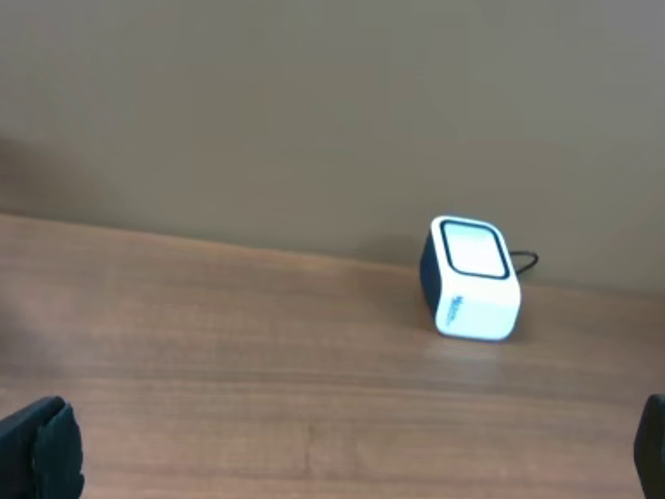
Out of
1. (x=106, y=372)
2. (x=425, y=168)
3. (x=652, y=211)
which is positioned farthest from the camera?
(x=652, y=211)

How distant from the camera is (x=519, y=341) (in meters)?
0.60

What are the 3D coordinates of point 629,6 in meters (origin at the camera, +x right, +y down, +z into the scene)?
(0.327, -0.268, 0.590)

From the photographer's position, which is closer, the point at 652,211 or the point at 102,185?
the point at 102,185

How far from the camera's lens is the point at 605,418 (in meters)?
0.51

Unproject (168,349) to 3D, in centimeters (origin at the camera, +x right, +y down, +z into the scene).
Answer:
(-13.8, 8.4, 48.2)

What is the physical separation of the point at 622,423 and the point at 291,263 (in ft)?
1.24

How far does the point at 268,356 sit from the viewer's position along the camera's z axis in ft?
1.64

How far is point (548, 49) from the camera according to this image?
60.5 centimetres

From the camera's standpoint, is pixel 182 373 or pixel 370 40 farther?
pixel 370 40

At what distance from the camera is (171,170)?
0.63 meters

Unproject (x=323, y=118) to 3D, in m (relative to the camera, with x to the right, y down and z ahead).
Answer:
(-0.009, -0.146, 0.620)

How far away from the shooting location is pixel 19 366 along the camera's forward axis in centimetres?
43.4

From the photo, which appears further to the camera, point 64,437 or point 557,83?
point 557,83

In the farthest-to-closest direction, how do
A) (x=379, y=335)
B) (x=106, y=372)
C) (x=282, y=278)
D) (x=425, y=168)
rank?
(x=425, y=168), (x=282, y=278), (x=379, y=335), (x=106, y=372)

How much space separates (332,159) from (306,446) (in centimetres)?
33.7

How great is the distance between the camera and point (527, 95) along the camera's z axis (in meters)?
0.63

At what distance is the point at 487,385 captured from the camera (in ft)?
1.71

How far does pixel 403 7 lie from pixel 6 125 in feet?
1.41

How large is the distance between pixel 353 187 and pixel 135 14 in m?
0.29

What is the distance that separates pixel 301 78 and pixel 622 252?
0.50 meters

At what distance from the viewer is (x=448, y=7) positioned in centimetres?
57.4

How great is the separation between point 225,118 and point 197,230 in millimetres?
141
